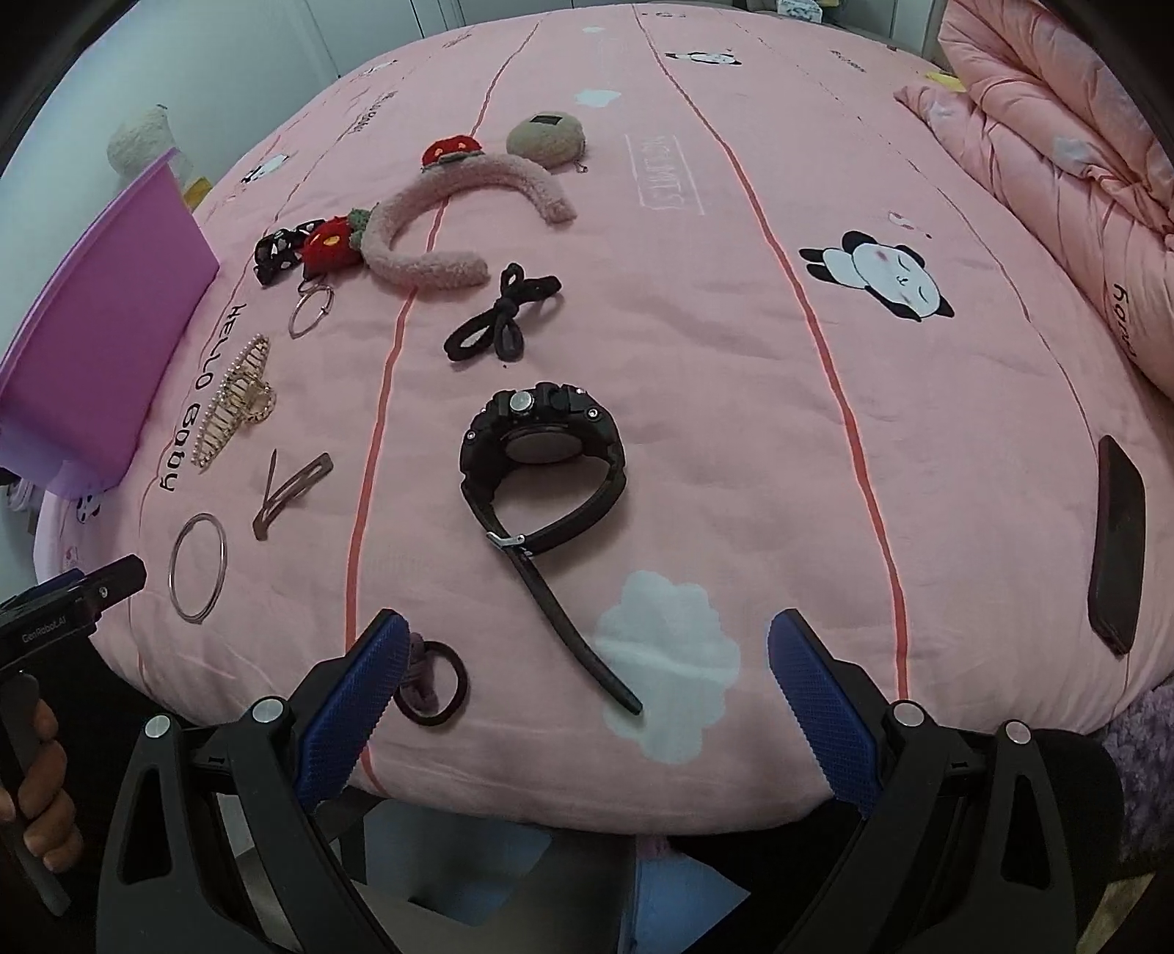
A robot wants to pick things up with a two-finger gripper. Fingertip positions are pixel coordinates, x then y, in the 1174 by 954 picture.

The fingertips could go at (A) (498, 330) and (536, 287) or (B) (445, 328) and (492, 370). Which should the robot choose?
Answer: B

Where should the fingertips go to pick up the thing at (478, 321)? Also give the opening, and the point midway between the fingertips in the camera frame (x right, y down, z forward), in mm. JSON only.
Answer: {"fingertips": [[481, 302], [534, 335]], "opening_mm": 47, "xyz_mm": [-46, -101, 232]}

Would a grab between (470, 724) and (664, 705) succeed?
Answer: No

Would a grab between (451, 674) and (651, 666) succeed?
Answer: No

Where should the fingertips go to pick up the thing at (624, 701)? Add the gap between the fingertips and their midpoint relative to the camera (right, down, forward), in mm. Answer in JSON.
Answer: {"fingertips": [[453, 489], [640, 467]], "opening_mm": 80, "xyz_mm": [-19, -9, 187]}

